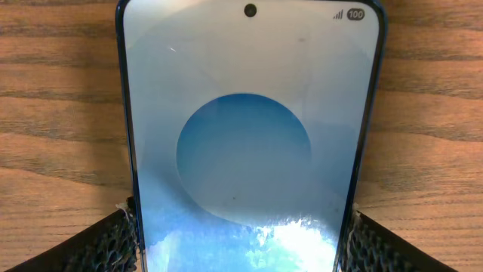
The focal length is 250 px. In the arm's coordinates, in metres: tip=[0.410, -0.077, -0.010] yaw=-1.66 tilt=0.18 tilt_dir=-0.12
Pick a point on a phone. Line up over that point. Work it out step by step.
Phone: at (249, 72)
Where the gripper would land: (241, 223)
Gap right in the picture: about 0.002 m
Gap up in the picture: about 0.056 m
Picture right, in the arm's axes = (cos(yaw), sin(yaw)) = (cos(-1.66), sin(-1.66)) = (-0.089, -0.996)
Picture up, in the arm's axes = (-sin(yaw), cos(yaw)) = (0.996, -0.089)
Move = gap right * picture right + gap up * picture up = 0.002 * (-0.089, -0.996) + 0.056 * (0.996, -0.089) = (0.056, -0.007) m
Goal = tip + move = (0.410, -0.077) + (0.056, -0.007) = (0.466, -0.084) m
Distance to move = sqrt(0.056^2 + (-0.007)^2) = 0.056 m
Lined up already (within 0.02 m)? 0.056 >= 0.02, so no
